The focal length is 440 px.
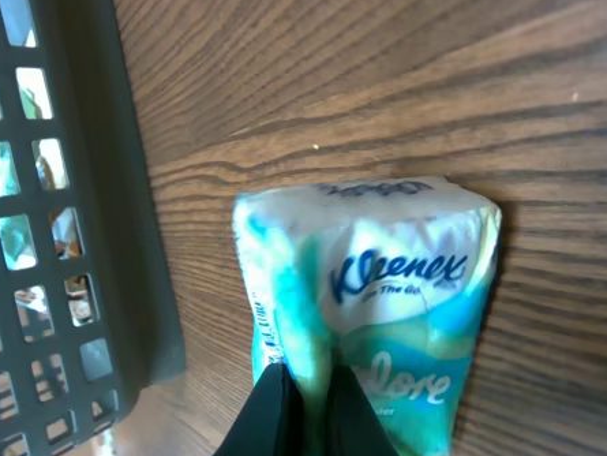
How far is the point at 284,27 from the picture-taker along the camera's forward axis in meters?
0.142

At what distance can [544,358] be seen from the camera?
9.3 centimetres

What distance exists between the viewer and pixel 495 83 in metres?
0.091

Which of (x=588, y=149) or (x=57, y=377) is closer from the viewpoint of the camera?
(x=588, y=149)

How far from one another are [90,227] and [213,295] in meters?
0.079

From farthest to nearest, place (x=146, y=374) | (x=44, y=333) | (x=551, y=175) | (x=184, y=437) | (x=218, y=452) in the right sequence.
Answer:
(x=184, y=437) → (x=146, y=374) → (x=44, y=333) → (x=551, y=175) → (x=218, y=452)

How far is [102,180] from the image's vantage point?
0.249 m

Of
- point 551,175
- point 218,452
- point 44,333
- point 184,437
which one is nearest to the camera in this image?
point 218,452

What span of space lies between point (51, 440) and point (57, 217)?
0.117 meters

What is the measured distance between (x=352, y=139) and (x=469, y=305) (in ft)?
0.189

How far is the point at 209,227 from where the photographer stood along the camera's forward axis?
21.6cm

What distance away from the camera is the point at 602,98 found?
0.250 ft

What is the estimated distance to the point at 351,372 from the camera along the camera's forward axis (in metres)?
0.088

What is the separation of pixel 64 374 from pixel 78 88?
0.153 meters

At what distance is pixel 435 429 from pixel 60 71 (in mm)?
247

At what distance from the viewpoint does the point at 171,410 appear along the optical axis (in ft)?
1.125

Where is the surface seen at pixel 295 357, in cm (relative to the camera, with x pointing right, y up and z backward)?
(-0.1, -2.3, -8.0)

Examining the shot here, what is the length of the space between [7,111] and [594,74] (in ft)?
0.806

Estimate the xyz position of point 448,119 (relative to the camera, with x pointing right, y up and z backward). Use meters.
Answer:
(0.033, 0.025, -0.101)

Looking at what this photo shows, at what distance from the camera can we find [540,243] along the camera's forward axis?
3.53 inches

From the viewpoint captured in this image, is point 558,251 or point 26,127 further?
point 26,127

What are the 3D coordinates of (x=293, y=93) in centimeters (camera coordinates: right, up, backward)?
(-0.3, 4.4, -14.4)

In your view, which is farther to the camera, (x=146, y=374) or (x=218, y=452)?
(x=146, y=374)
